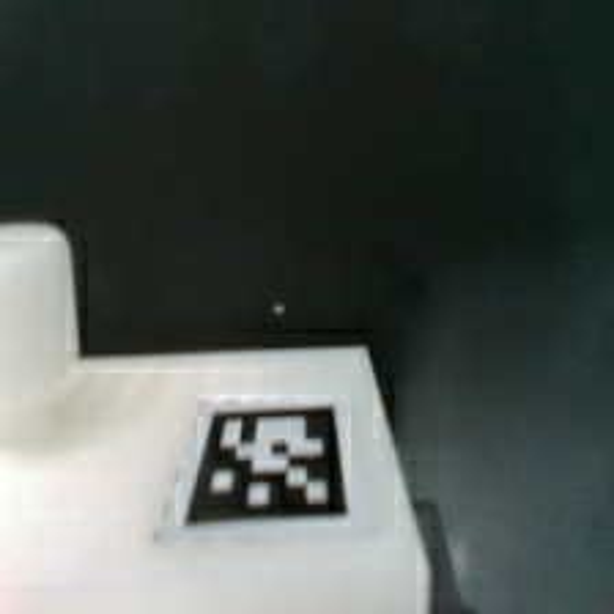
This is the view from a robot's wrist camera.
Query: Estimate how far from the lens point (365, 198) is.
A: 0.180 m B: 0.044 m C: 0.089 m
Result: C
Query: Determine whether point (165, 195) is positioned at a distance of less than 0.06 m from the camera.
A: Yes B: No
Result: B
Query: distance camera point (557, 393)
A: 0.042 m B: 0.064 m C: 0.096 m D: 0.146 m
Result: C
